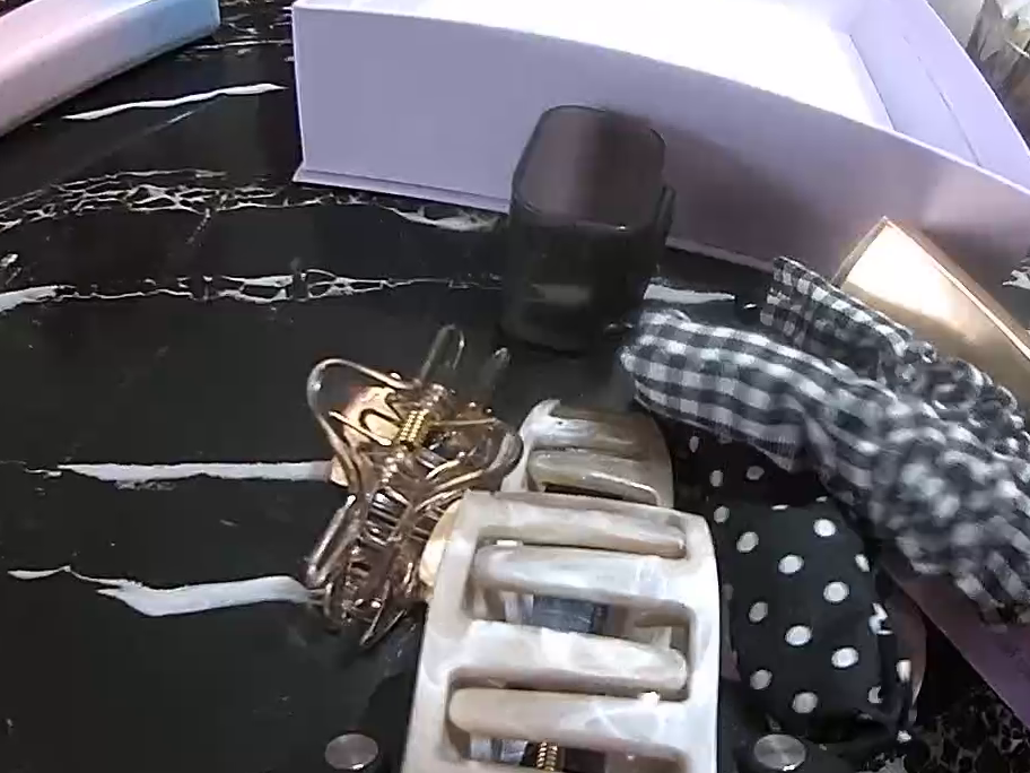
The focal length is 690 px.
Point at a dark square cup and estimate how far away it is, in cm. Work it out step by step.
Pixel: (584, 220)
Endpoints: (507, 222), (665, 240)
Apparent size = √((665 - 507)² + (240 - 222)²) = 159 px
Real size ≈ 3.4 cm
Distance = focal length × real size / apparent size = 690 × 3.4 / 159 = 14.8 cm
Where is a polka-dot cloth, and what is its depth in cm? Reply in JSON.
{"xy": [799, 616], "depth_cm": 10.0}
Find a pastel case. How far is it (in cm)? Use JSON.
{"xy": [87, 40], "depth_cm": 18.5}
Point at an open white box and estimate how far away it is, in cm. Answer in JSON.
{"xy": [629, 28], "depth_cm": 26.6}
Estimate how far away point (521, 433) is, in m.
0.13
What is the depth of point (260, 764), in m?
0.11
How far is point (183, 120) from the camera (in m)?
0.20
